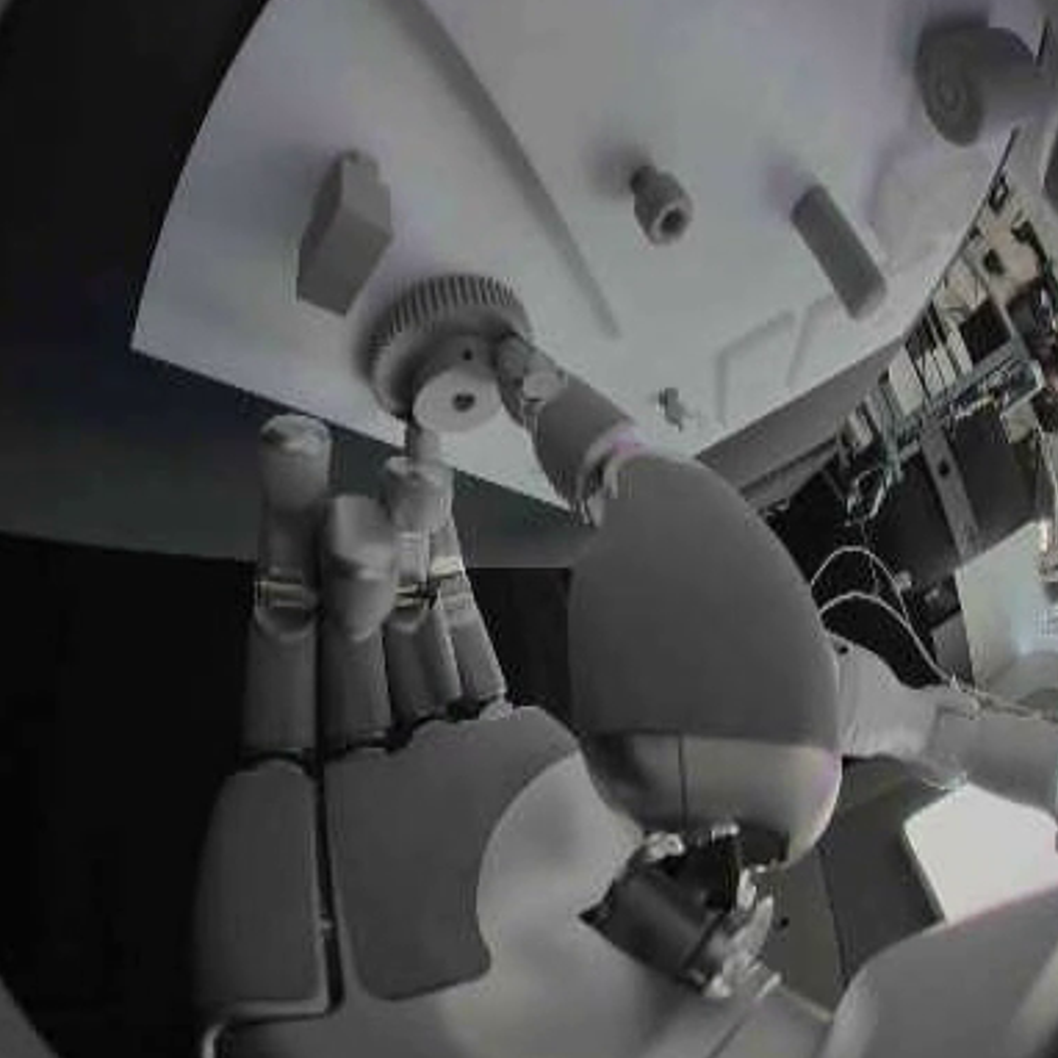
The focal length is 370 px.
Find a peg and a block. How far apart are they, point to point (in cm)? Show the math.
Peg: at (660, 198), depth ~ 7.2 cm
Block: at (347, 222), depth ~ 5.8 cm
Difference in the image plane ~ 6.6 cm
Depth difference = 7.2 - 5.8 = 1.4 cm
Distance = sqrt(difference in the image plane**2 + depth difference**2) = sqrt(6.6**2 + 1.4**2) = 6.7 cm
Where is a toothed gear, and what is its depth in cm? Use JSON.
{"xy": [438, 330], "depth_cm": 10.9}
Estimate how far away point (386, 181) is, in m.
0.074
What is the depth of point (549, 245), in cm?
10.5
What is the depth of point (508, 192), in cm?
8.7
